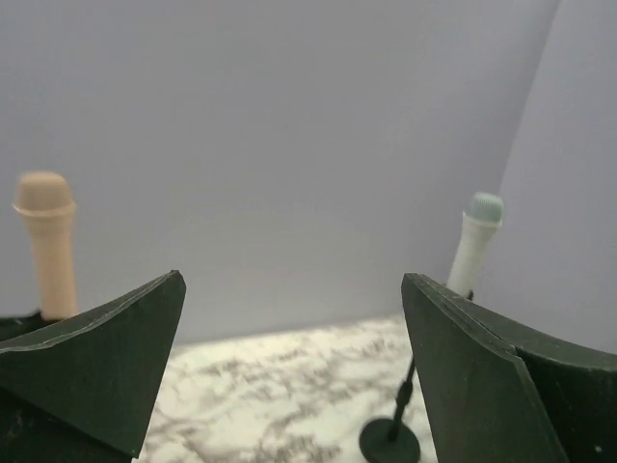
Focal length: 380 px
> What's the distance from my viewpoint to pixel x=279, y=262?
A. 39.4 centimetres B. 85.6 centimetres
B
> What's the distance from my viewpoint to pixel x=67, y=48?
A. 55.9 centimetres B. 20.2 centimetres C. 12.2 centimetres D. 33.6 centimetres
A
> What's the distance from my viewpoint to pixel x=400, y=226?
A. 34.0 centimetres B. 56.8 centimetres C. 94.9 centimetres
C
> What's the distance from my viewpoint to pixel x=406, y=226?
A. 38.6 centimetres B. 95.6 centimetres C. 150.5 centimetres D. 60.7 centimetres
B
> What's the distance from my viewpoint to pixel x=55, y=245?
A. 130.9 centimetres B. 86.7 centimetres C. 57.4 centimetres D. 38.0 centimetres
D
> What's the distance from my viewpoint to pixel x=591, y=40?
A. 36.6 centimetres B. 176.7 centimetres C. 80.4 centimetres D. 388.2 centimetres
C
